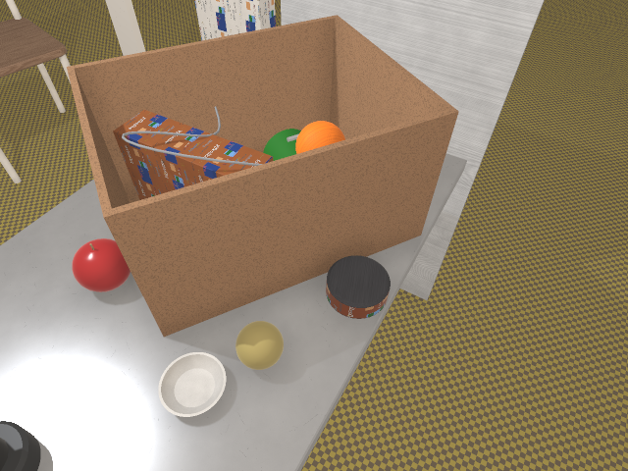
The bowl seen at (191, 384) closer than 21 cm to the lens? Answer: No.
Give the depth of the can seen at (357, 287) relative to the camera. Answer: 56.4 cm.
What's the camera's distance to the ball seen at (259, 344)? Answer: 48.8 cm.
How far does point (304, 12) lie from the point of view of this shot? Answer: 102.0 cm.
